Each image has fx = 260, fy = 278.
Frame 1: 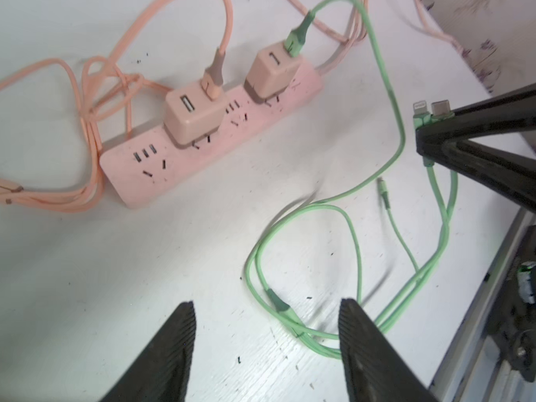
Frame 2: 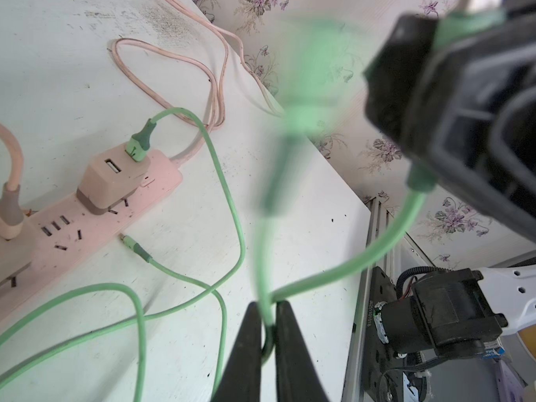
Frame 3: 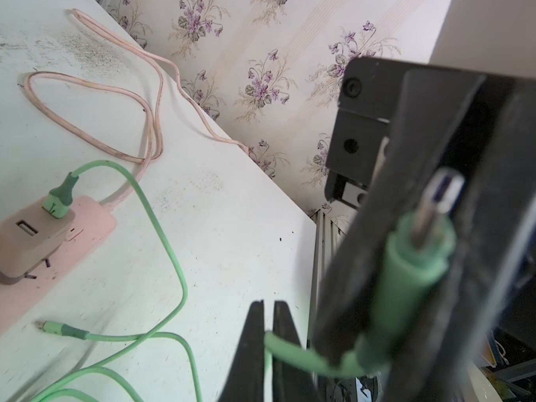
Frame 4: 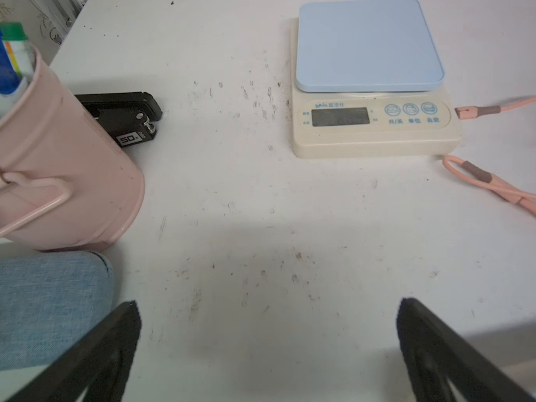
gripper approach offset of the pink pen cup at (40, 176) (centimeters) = 5.8
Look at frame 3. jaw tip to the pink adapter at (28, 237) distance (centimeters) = 17.3
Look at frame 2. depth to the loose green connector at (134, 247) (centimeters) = 23.8
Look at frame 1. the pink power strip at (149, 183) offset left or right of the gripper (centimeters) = 9.1 to the left
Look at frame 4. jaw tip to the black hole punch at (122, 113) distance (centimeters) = 22.3
